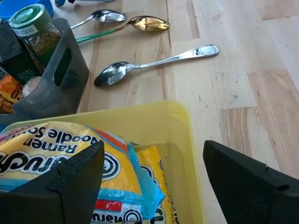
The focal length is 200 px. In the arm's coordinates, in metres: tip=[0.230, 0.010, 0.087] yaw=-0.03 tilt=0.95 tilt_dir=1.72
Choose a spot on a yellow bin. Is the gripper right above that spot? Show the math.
Yellow bin: at (181, 125)
Going straight down, the gripper lands at: (173, 191)
Gap right in the picture ≈ 0.016 m
Gap up in the picture ≈ 0.048 m
Picture right, in the arm's axes = (cos(yaw), sin(yaw)) = (cos(-0.03), sin(-0.03)) = (1.000, -0.030)
Picture up, in the arm's axes = (-sin(yaw), cos(yaw)) = (0.030, 1.000)
Move = gap right × picture right + gap up × picture up = 0.016 × (1.000, -0.030) + 0.048 × (0.030, 1.000) = (0.017, 0.048) m
Target = tip + move = (0.230, 0.010) + (0.017, 0.048) = (0.247, 0.058) m
Distance to move = √(0.017² + 0.048²) = 0.051 m
Lined up (within 0.02 m)? 0.051 ≥ 0.02, so no
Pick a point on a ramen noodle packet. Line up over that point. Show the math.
Ramen noodle packet: at (42, 164)
Going straight down, the gripper lands at: (173, 191)
Gap right in the picture ≈ -0.074 m
Gap up in the picture ≈ -0.001 m
Picture right, in the arm's axes = (cos(yaw), sin(yaw)) = (cos(-0.03), sin(-0.03)) = (1.000, -0.030)
Picture up, in the arm's axes = (-sin(yaw), cos(yaw)) = (0.030, 1.000)
Move = gap right × picture right + gap up × picture up = -0.074 × (1.000, -0.030) + (-0.001) × (0.030, 1.000) = (-0.074, 0.001) m
Target = tip + move = (0.230, 0.010) + (-0.074, 0.001) = (0.156, 0.011) m
Distance to move = √((-0.074)² + 0.001²) = 0.074 m
Lined up before moving (within 0.02 m)? 0.074 ≥ 0.02, so no
